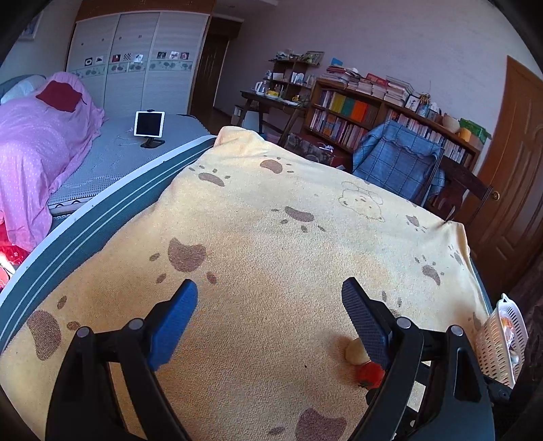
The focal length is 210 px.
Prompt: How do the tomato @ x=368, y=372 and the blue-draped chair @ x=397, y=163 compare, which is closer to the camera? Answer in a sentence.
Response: Looking at the tomato @ x=368, y=372 and the blue-draped chair @ x=397, y=163, what sits nearer the lens is the tomato.

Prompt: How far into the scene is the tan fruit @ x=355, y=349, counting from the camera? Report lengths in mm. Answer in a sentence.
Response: The camera sees the tan fruit @ x=355, y=349 at a depth of 139 mm.

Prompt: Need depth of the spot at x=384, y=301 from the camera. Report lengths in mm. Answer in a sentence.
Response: The camera sees the spot at x=384, y=301 at a depth of 205 mm.

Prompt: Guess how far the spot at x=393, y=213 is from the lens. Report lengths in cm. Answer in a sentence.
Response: The spot at x=393, y=213 sits 37.1 cm from the camera.

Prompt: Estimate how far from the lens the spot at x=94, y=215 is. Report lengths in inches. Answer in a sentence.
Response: The spot at x=94, y=215 is at a depth of 7.9 in.

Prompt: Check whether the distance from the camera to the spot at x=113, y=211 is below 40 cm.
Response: yes

